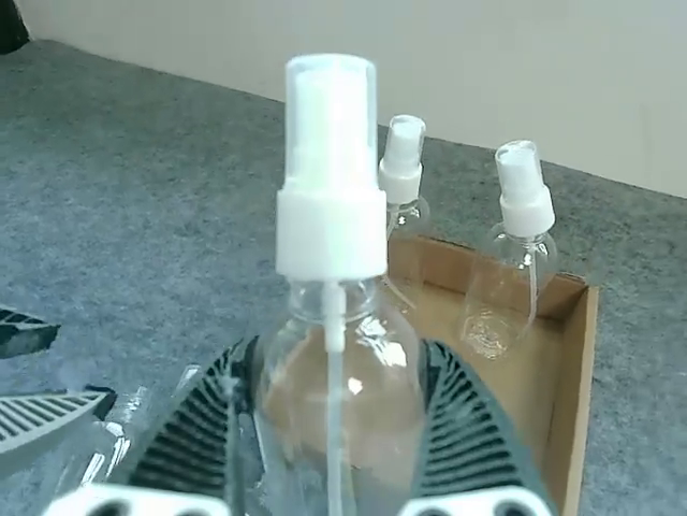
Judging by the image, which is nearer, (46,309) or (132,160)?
(46,309)

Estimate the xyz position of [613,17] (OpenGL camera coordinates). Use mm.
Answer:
(179, 168, -337)

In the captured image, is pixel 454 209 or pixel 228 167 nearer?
pixel 454 209

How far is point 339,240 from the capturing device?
91 millimetres

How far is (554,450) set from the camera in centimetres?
24.4

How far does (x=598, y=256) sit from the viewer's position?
352 mm

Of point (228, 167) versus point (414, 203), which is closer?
point (414, 203)

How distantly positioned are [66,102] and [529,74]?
456 millimetres

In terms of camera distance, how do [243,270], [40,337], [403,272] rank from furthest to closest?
[243,270] → [403,272] → [40,337]

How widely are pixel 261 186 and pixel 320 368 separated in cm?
33.0

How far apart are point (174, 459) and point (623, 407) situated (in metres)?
0.270

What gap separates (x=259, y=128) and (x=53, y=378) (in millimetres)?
280

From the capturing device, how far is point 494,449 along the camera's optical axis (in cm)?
8.4

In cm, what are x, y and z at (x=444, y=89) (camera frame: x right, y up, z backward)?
(7.8, 14.7, -42.3)

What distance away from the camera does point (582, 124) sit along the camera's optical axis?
0.392m

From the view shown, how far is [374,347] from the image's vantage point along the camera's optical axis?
10.1 centimetres

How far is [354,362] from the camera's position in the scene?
0.328 ft

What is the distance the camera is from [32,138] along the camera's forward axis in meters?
0.462

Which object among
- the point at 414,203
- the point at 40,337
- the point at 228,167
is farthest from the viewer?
the point at 228,167

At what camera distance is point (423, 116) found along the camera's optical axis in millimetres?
448

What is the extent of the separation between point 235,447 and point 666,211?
1.326 feet

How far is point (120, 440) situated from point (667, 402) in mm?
308

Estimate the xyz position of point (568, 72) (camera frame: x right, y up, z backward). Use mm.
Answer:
(163, 142, -372)
